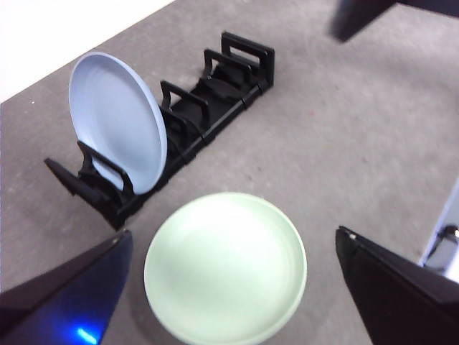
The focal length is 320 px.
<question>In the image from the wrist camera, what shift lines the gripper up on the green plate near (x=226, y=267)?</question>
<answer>1.1 cm to the left / 18.8 cm down.</answer>
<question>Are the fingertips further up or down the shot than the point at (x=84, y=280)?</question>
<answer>Up.</answer>
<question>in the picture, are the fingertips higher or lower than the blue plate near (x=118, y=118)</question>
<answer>Lower.</answer>
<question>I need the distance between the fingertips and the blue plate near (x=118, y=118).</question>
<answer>39.0 cm.</answer>
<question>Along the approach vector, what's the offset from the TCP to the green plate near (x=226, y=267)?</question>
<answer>23.5 cm.</answer>
